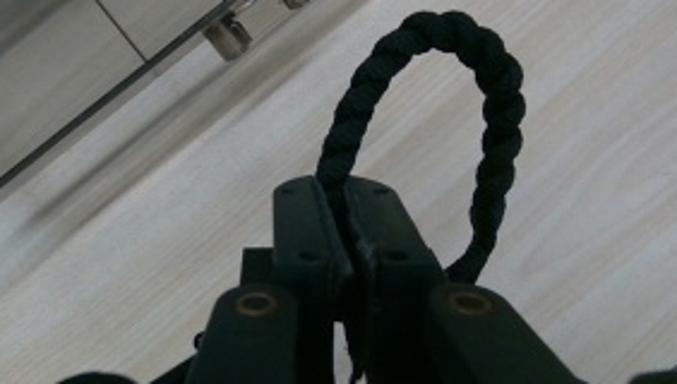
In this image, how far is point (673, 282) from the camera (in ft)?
0.71

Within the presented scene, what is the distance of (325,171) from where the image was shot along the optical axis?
10.6 centimetres

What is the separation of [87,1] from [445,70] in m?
0.14

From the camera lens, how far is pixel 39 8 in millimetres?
179

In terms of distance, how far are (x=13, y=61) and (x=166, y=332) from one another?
0.372 ft

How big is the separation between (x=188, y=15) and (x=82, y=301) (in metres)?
0.11

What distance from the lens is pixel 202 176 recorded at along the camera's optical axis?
188 millimetres

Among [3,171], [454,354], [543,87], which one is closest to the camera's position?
[454,354]

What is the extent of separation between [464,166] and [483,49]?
111mm

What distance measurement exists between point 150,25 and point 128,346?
118 millimetres

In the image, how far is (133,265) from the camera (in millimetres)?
183

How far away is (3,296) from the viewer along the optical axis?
17.6cm

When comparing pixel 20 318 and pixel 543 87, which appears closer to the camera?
pixel 20 318

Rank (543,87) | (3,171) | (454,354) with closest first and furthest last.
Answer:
(454,354) → (3,171) → (543,87)

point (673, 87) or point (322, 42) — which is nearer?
point (322, 42)

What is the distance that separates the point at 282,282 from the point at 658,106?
197 millimetres

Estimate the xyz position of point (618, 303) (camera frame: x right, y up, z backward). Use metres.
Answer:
(0.107, -0.043, -0.212)

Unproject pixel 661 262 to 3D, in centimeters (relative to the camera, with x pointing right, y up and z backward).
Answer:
(12.4, -2.7, -21.4)

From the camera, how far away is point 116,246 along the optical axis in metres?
0.18

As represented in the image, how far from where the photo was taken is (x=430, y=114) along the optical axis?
0.659ft

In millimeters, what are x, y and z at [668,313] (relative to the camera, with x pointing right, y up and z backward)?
(127, -47, -215)

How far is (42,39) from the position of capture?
0.18 metres
